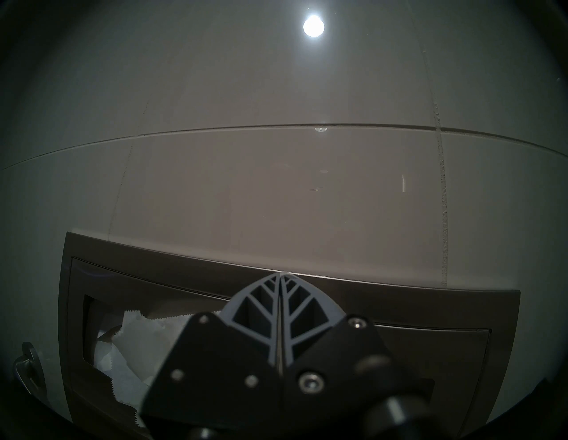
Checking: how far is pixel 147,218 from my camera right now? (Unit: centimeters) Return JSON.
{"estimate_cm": 19.7}
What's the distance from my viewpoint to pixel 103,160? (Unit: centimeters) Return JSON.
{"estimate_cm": 23.2}
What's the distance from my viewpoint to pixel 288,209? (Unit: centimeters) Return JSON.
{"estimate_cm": 16.7}
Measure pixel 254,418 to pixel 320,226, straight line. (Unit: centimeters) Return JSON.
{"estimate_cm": 12.8}
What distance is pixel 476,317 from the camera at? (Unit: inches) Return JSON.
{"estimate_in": 4.5}
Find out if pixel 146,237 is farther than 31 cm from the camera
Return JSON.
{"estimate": false}
